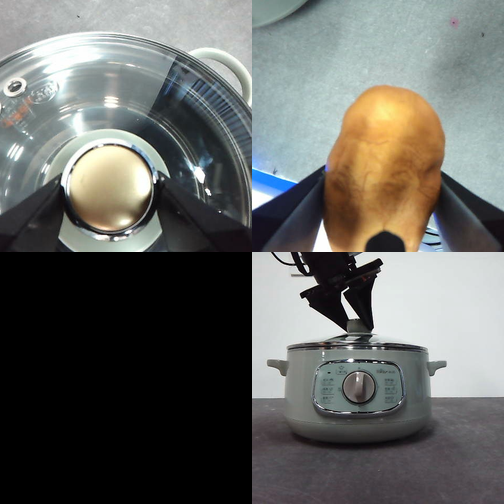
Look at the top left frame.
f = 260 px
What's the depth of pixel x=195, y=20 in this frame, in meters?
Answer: 0.385m
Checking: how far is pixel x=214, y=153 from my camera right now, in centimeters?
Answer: 20.9cm
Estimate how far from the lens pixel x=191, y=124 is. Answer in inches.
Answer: 8.5in
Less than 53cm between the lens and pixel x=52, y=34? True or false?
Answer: true
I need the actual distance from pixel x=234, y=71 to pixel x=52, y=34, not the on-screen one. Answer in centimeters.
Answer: 24.7cm
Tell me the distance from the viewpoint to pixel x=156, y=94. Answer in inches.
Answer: 8.5in
